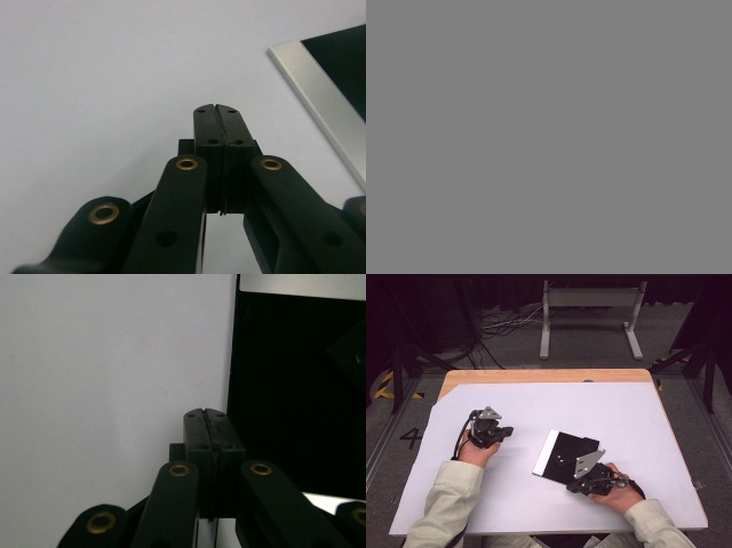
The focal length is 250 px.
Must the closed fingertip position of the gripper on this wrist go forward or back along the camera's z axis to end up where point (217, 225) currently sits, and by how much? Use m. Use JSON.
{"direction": "forward", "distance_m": 0.034}

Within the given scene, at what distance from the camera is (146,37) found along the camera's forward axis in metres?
0.209

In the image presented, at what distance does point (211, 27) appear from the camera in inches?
8.62

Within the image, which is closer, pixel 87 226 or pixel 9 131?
pixel 87 226

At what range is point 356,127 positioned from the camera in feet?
0.576

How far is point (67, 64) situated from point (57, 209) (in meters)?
0.109

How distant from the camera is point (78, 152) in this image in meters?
0.159

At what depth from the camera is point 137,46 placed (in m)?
0.204

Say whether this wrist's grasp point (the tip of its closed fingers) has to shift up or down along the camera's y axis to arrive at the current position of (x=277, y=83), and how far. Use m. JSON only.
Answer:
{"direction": "up", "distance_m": 0.037}

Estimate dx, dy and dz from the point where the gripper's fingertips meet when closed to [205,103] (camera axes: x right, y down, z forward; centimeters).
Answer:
(0.5, -2.0, 7.3)

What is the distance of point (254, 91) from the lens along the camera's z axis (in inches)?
7.37

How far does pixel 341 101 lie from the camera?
0.609 feet

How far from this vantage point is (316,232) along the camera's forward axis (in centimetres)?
5.0

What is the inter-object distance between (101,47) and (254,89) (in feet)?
0.413

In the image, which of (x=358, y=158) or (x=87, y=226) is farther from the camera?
(x=358, y=158)

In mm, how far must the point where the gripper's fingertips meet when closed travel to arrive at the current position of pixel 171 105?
76

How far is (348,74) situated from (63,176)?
22.7 centimetres

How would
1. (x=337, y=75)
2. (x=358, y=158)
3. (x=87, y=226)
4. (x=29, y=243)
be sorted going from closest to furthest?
(x=87, y=226), (x=29, y=243), (x=358, y=158), (x=337, y=75)

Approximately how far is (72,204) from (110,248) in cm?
10.7

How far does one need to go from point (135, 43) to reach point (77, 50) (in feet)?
0.150

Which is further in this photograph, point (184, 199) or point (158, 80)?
point (158, 80)

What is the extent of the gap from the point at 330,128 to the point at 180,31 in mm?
145

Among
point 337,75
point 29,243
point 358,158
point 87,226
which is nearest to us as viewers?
point 87,226

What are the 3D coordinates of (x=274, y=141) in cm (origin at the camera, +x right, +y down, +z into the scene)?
(6.3, 0.3, 16.8)

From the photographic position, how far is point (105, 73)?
7.47 inches

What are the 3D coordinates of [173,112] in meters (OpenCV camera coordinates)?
(-0.007, -0.017, 0.176)

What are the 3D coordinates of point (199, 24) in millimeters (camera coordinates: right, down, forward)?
(15, -100, 220)
